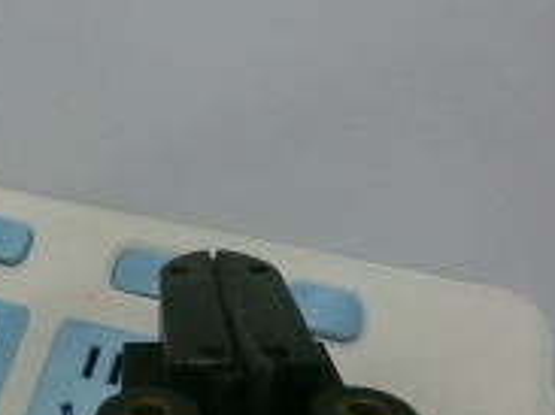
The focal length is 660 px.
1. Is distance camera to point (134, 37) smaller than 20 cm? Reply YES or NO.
NO.
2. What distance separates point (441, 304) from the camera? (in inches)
6.3 in.
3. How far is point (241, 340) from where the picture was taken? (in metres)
0.084 m.
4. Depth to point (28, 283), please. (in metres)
0.158 m.
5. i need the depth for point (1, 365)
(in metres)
0.147 m.
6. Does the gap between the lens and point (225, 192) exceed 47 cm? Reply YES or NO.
NO.
